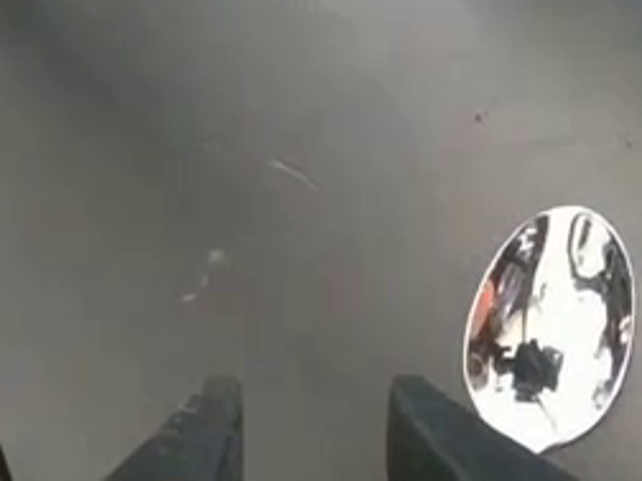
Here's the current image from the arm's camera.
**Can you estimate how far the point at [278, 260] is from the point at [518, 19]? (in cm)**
9.1 centimeters

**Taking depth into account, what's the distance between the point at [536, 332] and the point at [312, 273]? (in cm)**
5.9 centimeters

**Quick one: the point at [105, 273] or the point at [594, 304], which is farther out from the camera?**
the point at [105, 273]

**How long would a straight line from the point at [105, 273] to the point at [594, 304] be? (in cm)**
13.4 centimeters

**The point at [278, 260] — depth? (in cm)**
22.6 centimeters

